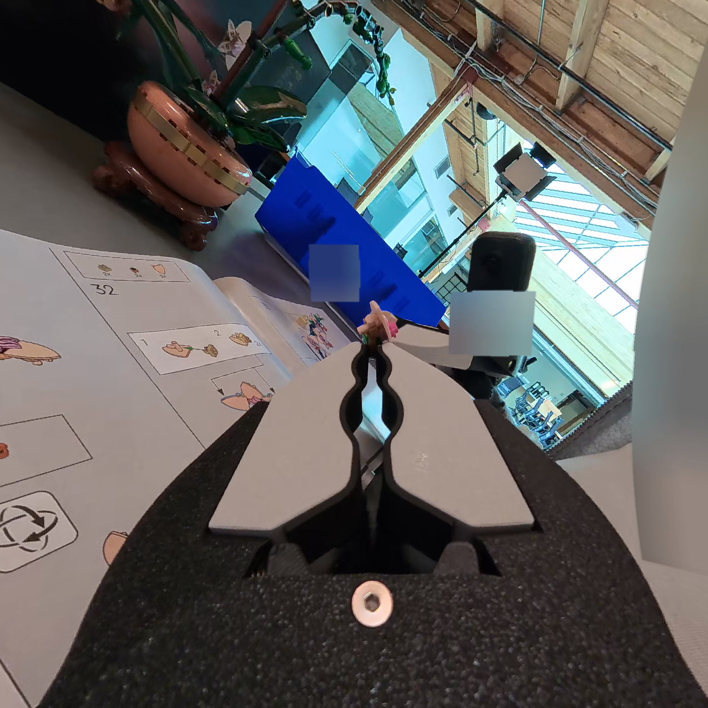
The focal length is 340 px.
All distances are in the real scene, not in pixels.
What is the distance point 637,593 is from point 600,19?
4.566 metres

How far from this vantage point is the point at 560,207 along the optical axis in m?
4.826

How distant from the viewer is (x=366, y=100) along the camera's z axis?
512.2cm

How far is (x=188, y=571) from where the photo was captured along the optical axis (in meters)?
0.057

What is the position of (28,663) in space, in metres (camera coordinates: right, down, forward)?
(-0.063, 0.060, 0.067)

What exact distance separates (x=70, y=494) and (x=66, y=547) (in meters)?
0.014

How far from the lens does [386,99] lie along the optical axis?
514.7 centimetres

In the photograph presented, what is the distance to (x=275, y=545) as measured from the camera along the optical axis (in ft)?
0.201

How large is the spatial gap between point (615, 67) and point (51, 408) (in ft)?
15.576

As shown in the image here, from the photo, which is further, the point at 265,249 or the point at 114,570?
the point at 265,249

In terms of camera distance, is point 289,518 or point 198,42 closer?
point 289,518

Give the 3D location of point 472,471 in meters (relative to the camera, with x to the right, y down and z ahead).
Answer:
(0.026, 0.026, 0.072)

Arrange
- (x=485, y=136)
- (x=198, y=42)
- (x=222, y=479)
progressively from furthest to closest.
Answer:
(x=485, y=136) > (x=198, y=42) > (x=222, y=479)

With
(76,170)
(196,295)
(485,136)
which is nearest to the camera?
(196,295)

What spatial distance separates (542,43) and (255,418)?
5144 mm

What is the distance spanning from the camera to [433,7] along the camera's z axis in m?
4.317

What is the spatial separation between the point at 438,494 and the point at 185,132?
257 mm

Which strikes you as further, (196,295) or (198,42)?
(198,42)

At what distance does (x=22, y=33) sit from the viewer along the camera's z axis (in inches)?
9.19

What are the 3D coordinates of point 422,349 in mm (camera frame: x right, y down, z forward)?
(34, -1, 162)

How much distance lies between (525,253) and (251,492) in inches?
9.49

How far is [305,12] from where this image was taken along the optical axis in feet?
0.797

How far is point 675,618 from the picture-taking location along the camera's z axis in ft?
0.343
